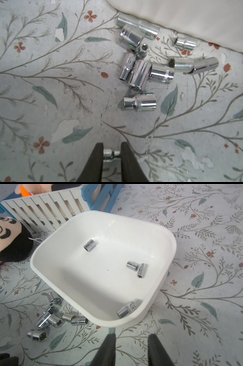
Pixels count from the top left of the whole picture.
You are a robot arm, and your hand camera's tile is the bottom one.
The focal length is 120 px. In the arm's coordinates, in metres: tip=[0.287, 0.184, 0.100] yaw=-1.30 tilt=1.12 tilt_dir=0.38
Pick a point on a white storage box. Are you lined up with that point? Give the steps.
White storage box: pixel (173, 244)
Where the gripper would land if lowered straight down: (146, 354)
Gap right in the image ≈ 0.055 m
Gap up in the image ≈ 0.115 m
Image right, in the arm's axes = (cos(yaw), sin(yaw)) = (cos(-1.30), sin(-1.30)) = (0.267, -0.964)
Image up, in the arm's axes = (-sin(yaw), cos(yaw)) = (0.964, 0.267)
Move = gap right × image right + gap up × image up = 0.055 × (0.267, -0.964) + 0.115 × (0.964, 0.267) = (0.126, -0.022) m
Goal = tip + move = (0.287, 0.184) + (0.126, -0.022) = (0.413, 0.162) m
Length of the move = √(0.126² + (-0.022)²) = 0.128 m
Lined up (within 0.02 m)? 0.128 ≥ 0.02, so no
